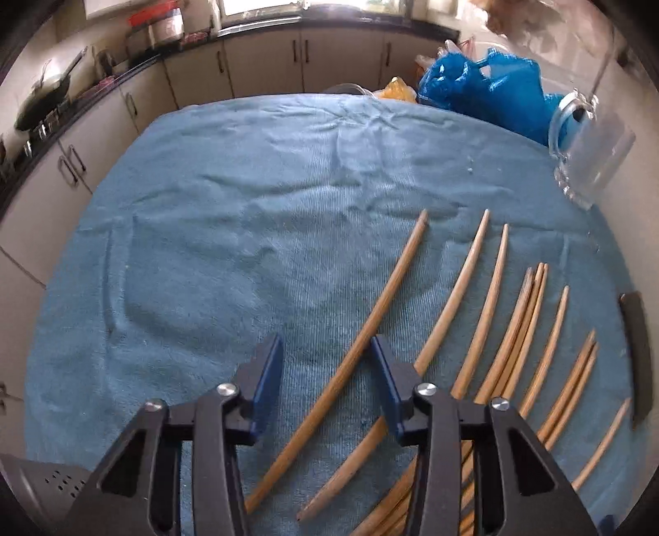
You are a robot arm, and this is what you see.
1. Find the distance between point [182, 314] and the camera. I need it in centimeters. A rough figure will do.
About 13 centimeters.
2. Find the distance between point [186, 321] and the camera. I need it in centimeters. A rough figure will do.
About 13 centimeters.
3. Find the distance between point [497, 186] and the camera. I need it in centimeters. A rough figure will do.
About 19 centimeters.
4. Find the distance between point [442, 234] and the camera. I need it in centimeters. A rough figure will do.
About 16 centimeters.
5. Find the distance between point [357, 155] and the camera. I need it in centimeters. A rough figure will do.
About 20 centimeters.
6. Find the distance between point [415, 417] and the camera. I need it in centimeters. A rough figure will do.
About 7 centimeters.
